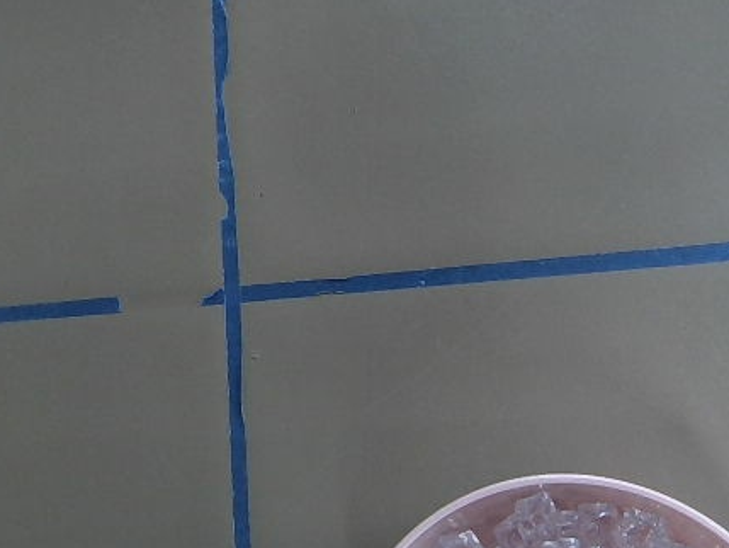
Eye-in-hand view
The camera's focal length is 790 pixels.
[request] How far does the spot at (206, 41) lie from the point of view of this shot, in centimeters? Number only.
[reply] 48.4
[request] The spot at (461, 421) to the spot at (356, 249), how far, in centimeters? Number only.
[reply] 11.4
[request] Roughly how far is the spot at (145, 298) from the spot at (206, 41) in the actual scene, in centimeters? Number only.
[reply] 16.2
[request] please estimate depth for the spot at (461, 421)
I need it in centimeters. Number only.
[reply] 43.6
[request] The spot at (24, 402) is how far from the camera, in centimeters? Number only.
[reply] 49.4
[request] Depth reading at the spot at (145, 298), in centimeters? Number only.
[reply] 48.2
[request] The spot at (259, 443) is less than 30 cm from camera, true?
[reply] No.
